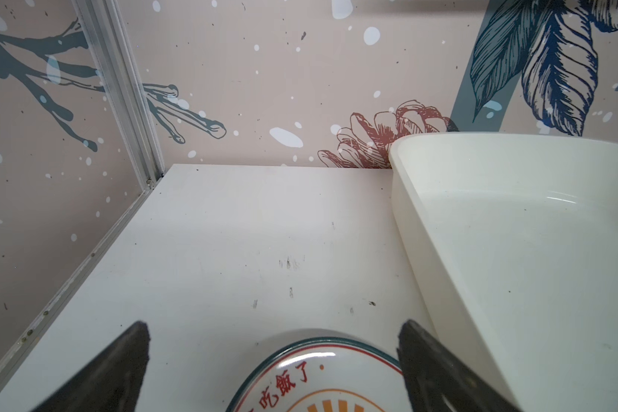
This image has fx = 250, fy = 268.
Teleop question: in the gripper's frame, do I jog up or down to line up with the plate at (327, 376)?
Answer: Down
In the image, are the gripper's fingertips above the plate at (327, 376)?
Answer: Yes
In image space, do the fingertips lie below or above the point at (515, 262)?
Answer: Below
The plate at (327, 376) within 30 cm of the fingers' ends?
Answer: Yes
